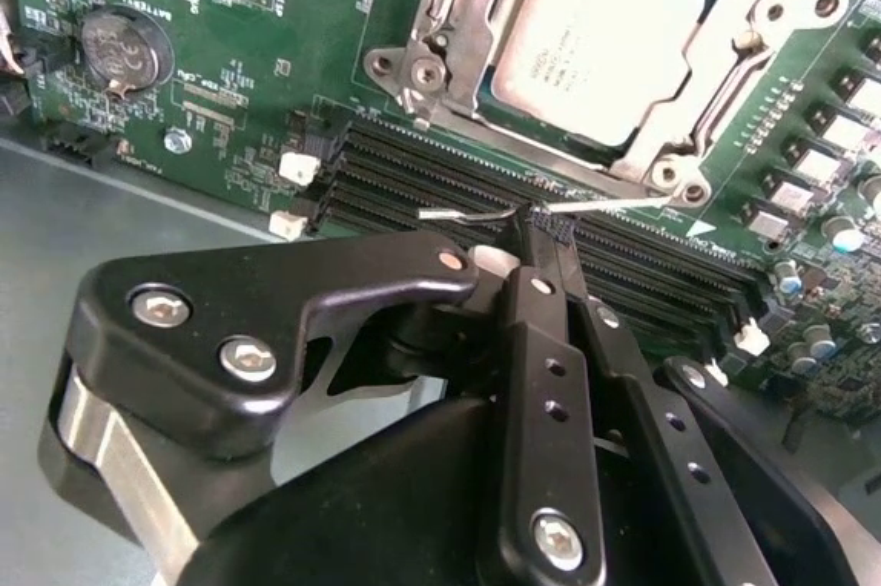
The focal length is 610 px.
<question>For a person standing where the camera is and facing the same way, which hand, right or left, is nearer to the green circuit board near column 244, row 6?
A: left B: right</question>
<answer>A</answer>
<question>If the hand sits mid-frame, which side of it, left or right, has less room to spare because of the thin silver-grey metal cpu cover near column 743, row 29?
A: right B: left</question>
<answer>A</answer>
